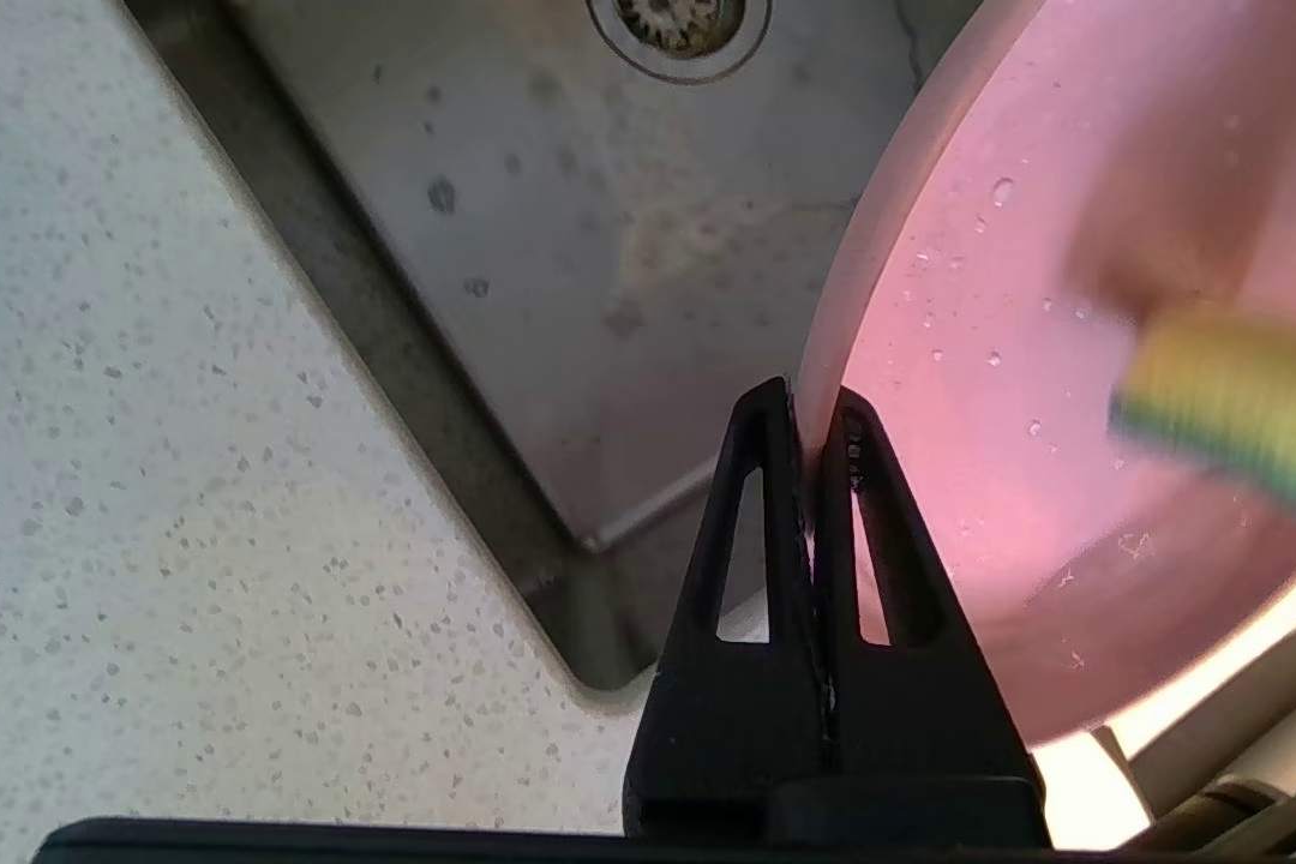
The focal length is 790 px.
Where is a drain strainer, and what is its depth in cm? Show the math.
Location: (685, 40)
Edge pixels: (606, 42), (760, 42)
Span in pixels = 760 − 606 = 154 px
Physical span ≈ 10.0 cm
Distance = focal length × physical span ÷ span in pixels = 790 × 10.0 ÷ 154 = 51.3 cm
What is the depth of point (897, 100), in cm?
53.4
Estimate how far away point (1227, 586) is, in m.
0.205
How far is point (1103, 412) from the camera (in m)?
0.182
